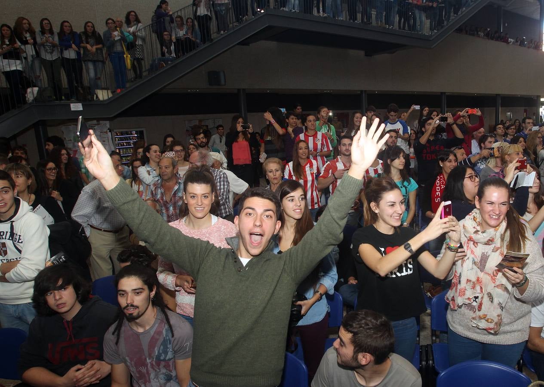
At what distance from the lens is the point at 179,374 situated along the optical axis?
7.29 feet

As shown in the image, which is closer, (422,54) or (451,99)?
(422,54)

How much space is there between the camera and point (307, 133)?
20.7 ft

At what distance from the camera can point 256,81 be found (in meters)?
10.7

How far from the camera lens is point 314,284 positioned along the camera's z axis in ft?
8.66

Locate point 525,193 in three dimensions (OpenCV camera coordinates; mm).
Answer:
(2070, -2, 3107)

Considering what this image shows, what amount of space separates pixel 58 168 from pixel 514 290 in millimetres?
5336

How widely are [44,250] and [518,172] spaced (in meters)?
3.77

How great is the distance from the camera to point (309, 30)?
8.80m

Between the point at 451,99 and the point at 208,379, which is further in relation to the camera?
the point at 451,99

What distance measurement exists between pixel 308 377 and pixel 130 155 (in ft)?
28.0

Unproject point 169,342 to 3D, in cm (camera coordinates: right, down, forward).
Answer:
(-60, 87, 223)

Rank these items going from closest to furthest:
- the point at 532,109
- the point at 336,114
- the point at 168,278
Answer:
the point at 168,278, the point at 336,114, the point at 532,109

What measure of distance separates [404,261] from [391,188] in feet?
1.72

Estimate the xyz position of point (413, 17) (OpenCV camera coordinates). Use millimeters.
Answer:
(4179, -5186, 11195)

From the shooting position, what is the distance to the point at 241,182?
15.2 feet

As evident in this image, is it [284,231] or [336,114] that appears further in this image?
[336,114]

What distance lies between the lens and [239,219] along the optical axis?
1.70m

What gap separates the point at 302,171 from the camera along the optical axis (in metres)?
4.83

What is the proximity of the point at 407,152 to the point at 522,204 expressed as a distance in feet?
14.6

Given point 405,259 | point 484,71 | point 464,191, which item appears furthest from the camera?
point 484,71

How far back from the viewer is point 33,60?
6.89 m

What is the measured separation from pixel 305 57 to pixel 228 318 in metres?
11.0
